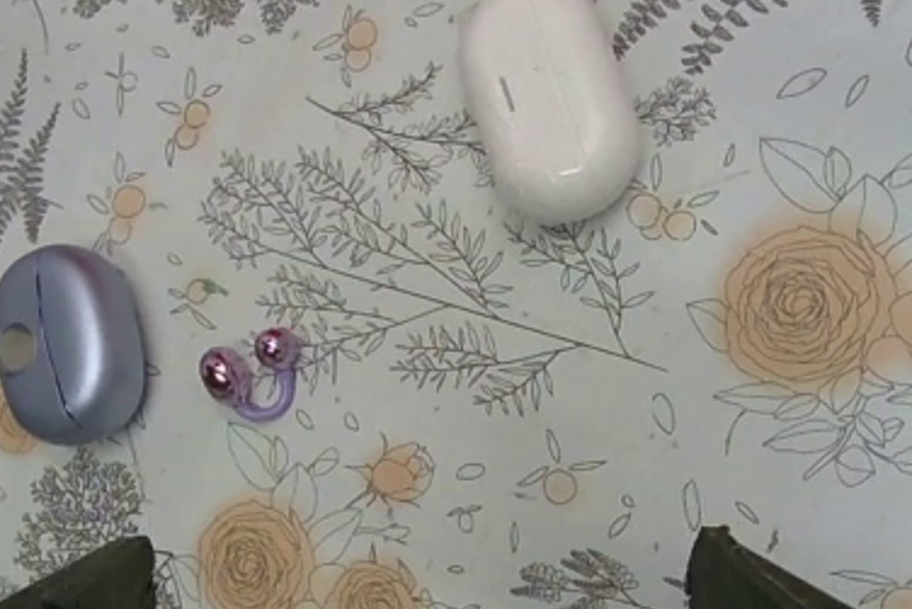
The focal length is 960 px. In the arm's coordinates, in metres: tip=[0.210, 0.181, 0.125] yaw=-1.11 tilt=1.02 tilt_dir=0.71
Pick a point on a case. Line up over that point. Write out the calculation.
Case: at (71, 345)
Where the gripper would land: (583, 547)
Gap right in the image ≈ -0.149 m
Gap up in the image ≈ 0.060 m
Image right, in the arm's axes = (cos(yaw), sin(yaw)) = (cos(-1.11), sin(-1.11)) = (0.445, -0.896)
Image up, in the arm's axes = (-sin(yaw), cos(yaw)) = (0.896, 0.445)
Move = gap right * image right + gap up * image up = -0.149 * (0.445, -0.896) + 0.060 * (0.896, 0.445) = (-0.013, 0.160) m
New position = tip + move = (0.210, 0.181) + (-0.013, 0.160) = (0.197, 0.341) m
Length of the move = sqrt((-0.013)^2 + 0.160^2) = 0.161 m
Lined up to begin with (within 0.02 m)? 0.161 >= 0.02, so no
